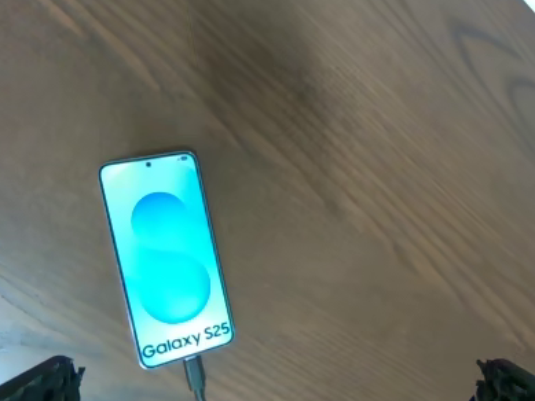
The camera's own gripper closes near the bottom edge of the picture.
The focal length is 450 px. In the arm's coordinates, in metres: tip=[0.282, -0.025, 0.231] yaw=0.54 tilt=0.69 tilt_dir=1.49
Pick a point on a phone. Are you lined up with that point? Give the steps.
Phone: pixel (153, 186)
Spot straight below the gripper: (126, 302)
Gap right in the picture ≈ 0.013 m
Gap up in the picture ≈ 0.081 m
Picture right, in the arm's axes = (cos(yaw), sin(yaw)) = (cos(0.54), sin(0.54)) = (0.858, 0.514)
Picture up, in the arm's axes = (-sin(yaw), cos(yaw)) = (-0.514, 0.858)
Move = gap right × picture right + gap up × picture up = 0.013 × (0.858, 0.514) + 0.081 × (-0.514, 0.858) = (-0.030, 0.076) m
Goal = tip + move = (0.282, -0.025) + (-0.030, 0.076) = (0.252, 0.051) m
Length of the move = √((-0.030)² + 0.076²) = 0.082 m
Lined up (within 0.02 m)? 0.082 ≥ 0.02, so no
